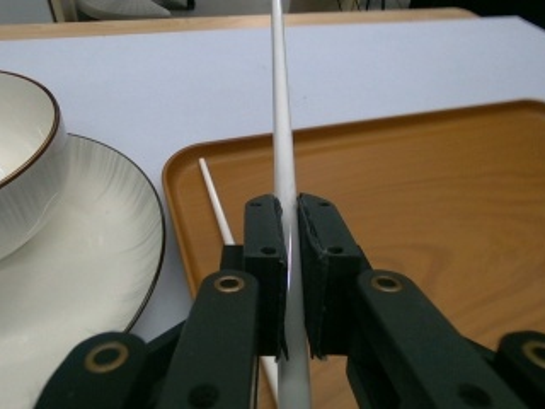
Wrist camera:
[request] How far do you reckon the brown wooden tray located at (441, 212) is from the spot at pixel (29, 367) (m)?
[reply] 0.249m
[request] Could you estimate how far the brown wooden tray located at (441, 212) is from the camera (m)?
[reply] 0.256m
[request] Report the depth difference of the spot at pixel (377, 23) with respect to the spot at pixel (516, 150). (in m)
[reply] 0.185m
